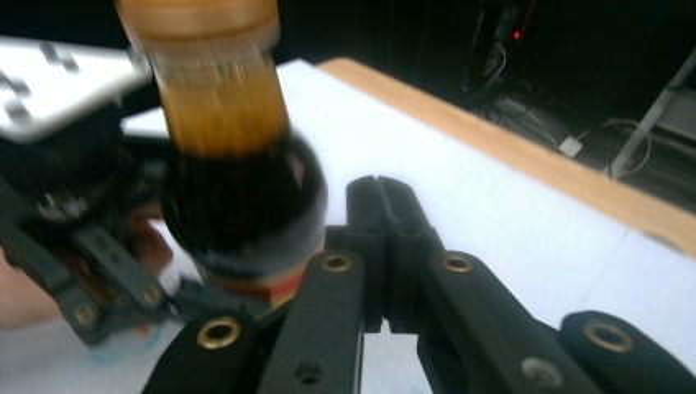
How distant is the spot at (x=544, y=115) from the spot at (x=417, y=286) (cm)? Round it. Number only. 201
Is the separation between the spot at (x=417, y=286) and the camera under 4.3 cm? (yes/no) no
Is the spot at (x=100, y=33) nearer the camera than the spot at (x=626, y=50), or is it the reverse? spot at (x=100, y=33)
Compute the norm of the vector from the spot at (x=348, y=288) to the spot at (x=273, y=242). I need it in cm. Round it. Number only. 7
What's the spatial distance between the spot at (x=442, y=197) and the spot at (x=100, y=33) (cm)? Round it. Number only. 82
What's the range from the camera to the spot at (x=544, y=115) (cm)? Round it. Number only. 179
